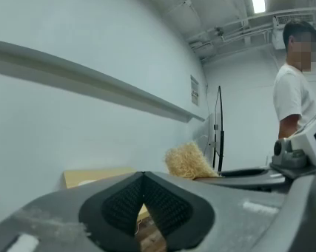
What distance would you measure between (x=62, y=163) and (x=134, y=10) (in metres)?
1.679

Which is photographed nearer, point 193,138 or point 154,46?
point 154,46

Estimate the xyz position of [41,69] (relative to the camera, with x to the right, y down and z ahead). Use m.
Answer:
(-0.766, -0.365, 0.444)

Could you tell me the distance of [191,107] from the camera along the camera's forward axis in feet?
6.030

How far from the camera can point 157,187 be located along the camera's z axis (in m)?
0.090

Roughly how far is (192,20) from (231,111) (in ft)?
6.287

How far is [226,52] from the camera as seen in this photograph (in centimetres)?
216.9

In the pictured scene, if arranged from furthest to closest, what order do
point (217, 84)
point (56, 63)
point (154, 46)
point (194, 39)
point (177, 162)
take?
point (217, 84) > point (194, 39) > point (154, 46) > point (56, 63) > point (177, 162)

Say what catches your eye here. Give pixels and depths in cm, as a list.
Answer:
- scrubber (188, 162): 15.1 cm

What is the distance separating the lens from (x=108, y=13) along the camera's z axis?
2.092 feet

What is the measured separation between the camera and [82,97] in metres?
0.701

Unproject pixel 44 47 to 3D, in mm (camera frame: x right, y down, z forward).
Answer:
(-648, -450, 346)

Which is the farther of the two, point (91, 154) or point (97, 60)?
point (91, 154)

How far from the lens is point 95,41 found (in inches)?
23.59

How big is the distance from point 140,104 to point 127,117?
0.733 ft

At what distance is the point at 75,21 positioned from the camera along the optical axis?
449mm

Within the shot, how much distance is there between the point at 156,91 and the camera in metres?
1.134

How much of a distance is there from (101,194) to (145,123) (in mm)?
1165
